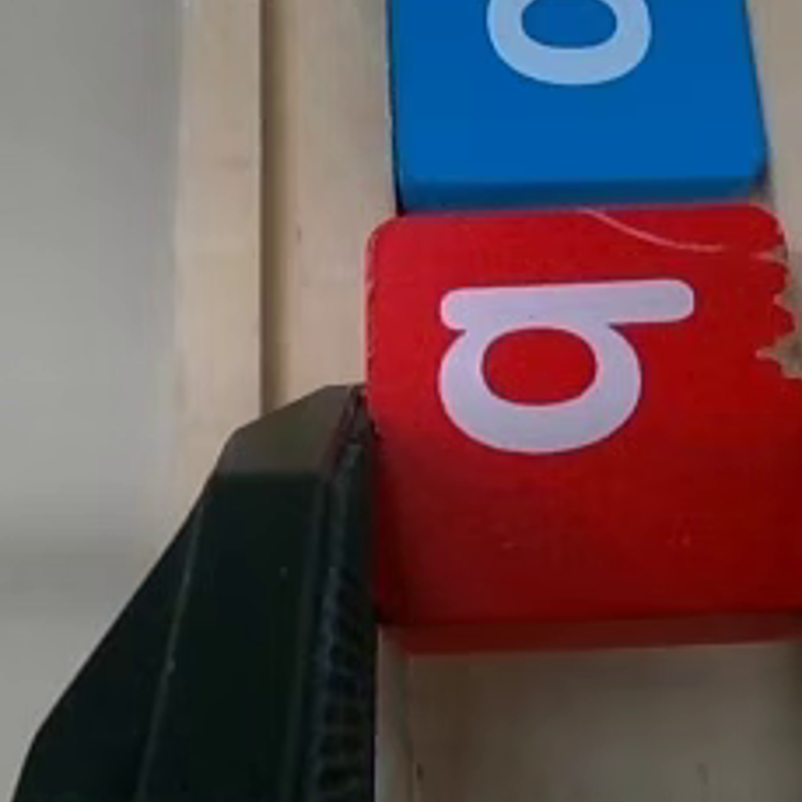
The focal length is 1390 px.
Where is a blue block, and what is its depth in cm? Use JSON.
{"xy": [576, 68], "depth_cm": 11.6}
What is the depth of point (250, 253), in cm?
11.8
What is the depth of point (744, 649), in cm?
10.6
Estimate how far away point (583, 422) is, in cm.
9.3
